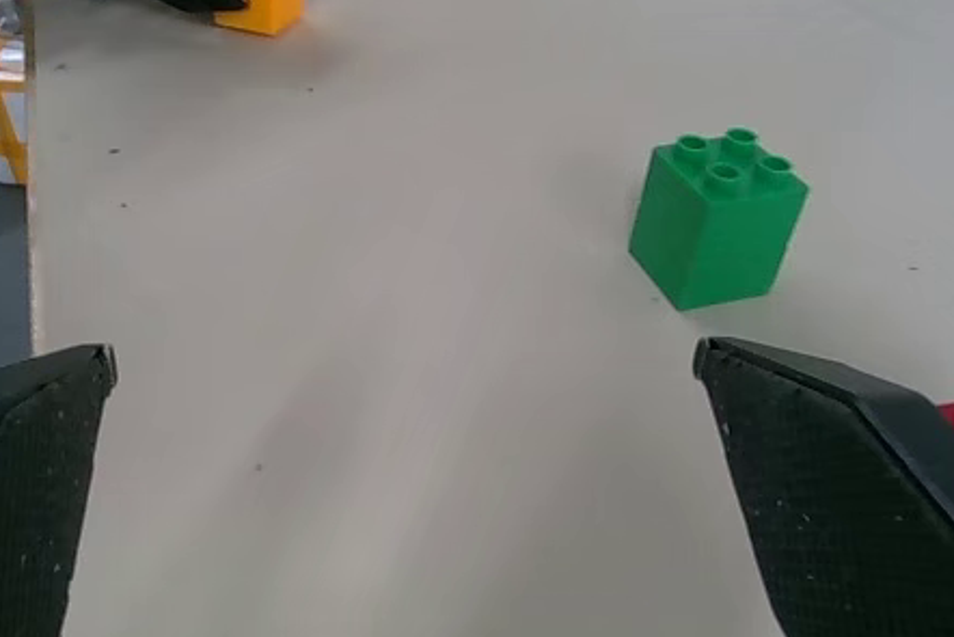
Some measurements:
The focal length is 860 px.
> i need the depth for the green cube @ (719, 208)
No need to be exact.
The range from the camera to the green cube @ (719, 208) is 0.22 m.
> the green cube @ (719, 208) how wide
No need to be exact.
The real-world width of the green cube @ (719, 208) is close to 0.04 m.
